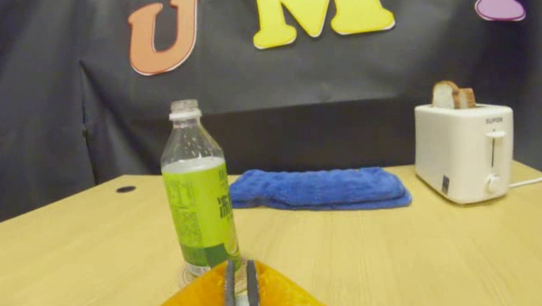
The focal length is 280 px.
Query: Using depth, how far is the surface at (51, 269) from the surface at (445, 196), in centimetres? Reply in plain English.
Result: I get 62.7 cm.
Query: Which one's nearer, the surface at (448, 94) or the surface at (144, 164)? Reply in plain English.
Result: The surface at (448, 94) is nearer the lens.
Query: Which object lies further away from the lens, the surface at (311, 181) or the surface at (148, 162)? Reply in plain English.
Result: I think the surface at (148, 162).
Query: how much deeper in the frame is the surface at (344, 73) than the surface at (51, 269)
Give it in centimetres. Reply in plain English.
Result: 33.0 cm, approximately.
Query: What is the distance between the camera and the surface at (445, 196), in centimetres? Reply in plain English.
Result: Around 40.2 cm.
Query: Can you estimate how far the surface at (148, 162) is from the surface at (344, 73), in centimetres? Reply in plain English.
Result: They're about 67.2 cm apart.
